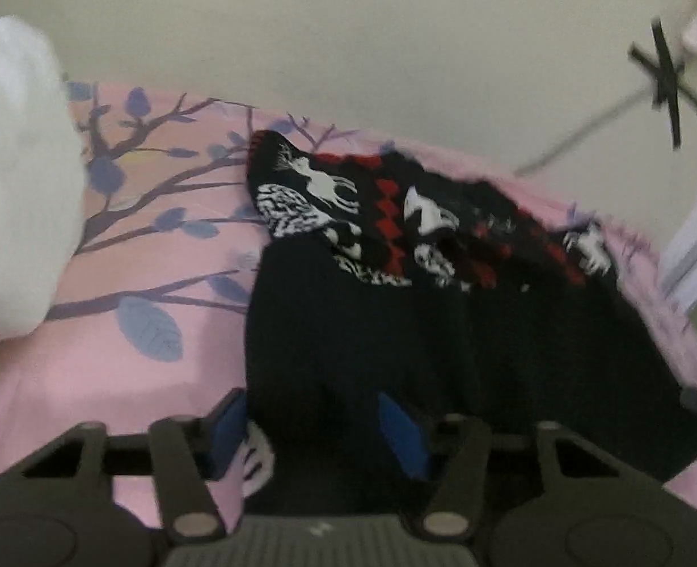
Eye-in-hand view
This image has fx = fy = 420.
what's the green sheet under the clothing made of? the sheet is actually pink, and i can't tell what it's made of.
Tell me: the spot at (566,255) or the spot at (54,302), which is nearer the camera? The spot at (54,302) is in front.
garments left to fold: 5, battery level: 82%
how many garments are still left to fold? there are 5 garments left to fold.
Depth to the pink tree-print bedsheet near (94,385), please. 16.1 cm, roughly.
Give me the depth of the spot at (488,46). Somewhere near 37.0 cm.
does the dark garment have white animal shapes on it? yes, it does.
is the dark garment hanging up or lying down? it's lying down on the bed.
